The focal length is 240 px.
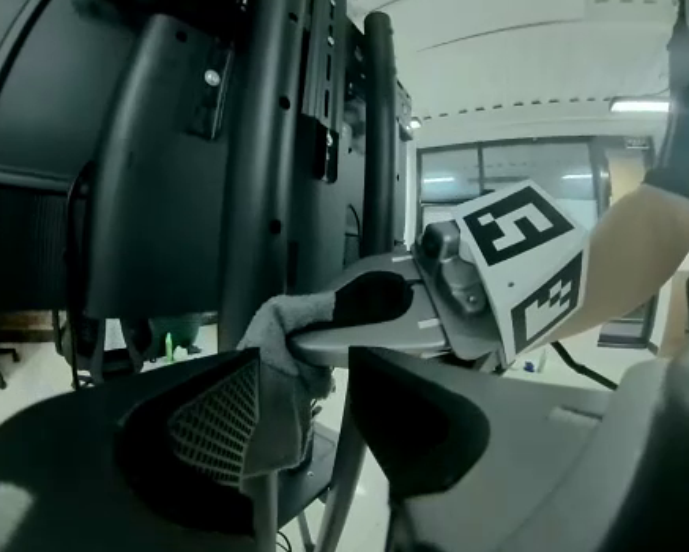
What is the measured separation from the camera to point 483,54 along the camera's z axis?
1.567m

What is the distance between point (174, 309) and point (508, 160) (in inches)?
164.12

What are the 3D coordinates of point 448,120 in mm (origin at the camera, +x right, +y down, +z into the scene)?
(1605, -2191, 2955)

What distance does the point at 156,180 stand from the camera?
155 millimetres

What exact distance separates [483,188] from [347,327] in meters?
3.925

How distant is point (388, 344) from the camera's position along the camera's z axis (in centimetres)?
14.6

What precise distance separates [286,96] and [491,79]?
125.55 inches

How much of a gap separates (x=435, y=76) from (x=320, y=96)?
2.862 metres

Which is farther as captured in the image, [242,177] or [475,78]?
[475,78]

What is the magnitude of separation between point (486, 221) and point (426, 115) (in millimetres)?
3802

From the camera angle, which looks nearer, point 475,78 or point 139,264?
point 139,264

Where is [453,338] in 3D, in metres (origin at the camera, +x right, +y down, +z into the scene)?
(0.064, 0.038, 0.139)

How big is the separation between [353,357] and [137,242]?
19.3 cm

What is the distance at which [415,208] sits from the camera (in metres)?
3.664

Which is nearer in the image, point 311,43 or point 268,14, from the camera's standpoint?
point 268,14

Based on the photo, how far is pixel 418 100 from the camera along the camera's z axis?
8.425 ft

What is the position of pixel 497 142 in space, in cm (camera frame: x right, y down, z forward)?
(237.4, -188.0, 299.4)

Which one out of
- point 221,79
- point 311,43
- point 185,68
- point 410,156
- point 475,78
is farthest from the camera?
point 410,156

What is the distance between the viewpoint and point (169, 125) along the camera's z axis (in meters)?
0.151

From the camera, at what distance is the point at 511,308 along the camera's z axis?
11.0 centimetres

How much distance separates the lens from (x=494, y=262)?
0.125 meters

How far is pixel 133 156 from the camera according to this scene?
0.441 ft

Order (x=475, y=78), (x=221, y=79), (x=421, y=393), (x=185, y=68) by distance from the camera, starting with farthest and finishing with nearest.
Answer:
(x=475, y=78)
(x=221, y=79)
(x=185, y=68)
(x=421, y=393)
